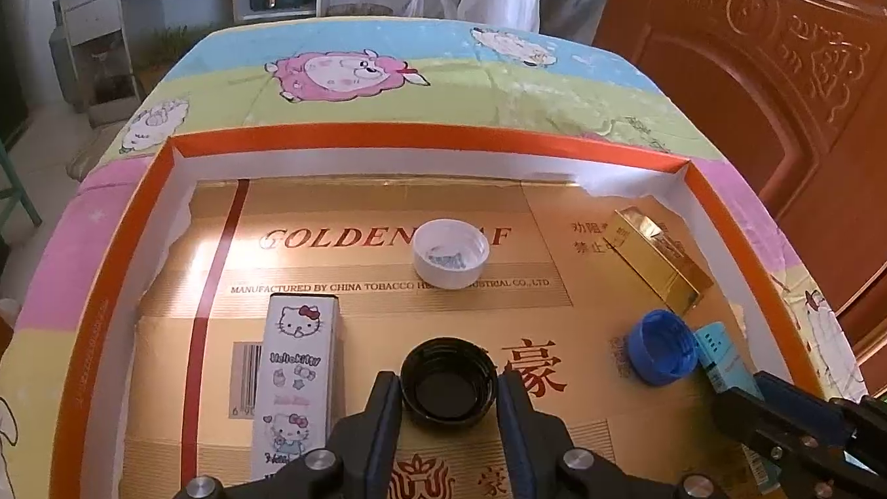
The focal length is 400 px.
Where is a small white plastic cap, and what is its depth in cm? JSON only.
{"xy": [450, 254], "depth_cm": 15.8}
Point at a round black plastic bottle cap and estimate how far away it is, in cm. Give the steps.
Pixel: (450, 380)
Edge pixels: (449, 337), (449, 429)
Apparent size = 429 − 337 = 92 px
Actual size ≈ 2.9 cm
Distance = focal length × actual size / apparent size = 400 × 2.9 / 92 = 12.6 cm
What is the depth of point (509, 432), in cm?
9.5
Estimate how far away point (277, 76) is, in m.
0.269
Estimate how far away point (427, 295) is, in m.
0.157
